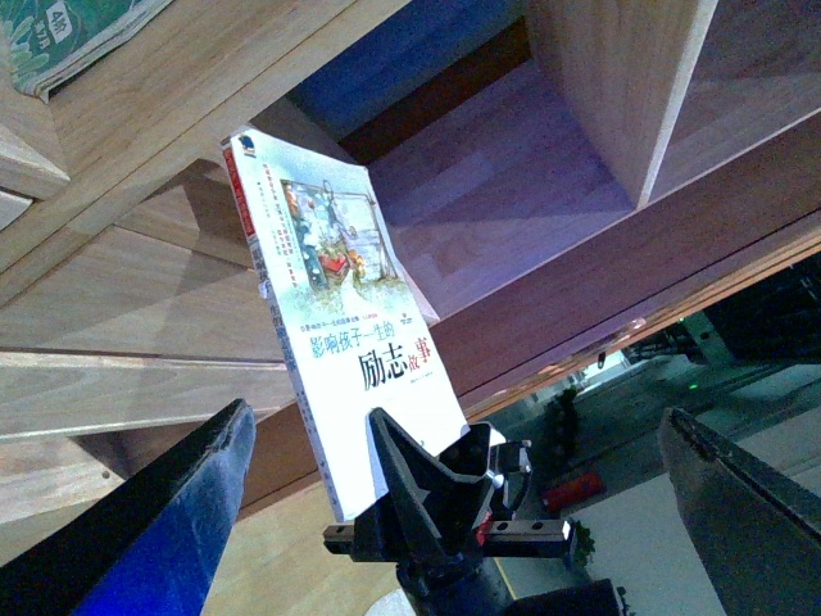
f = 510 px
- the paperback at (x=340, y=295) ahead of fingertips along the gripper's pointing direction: 18 centimetres.
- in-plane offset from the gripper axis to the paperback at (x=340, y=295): Left: 5 centimetres, down: 7 centimetres.
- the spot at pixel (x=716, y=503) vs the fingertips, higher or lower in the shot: Lower.
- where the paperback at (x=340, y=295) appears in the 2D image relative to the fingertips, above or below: Above.
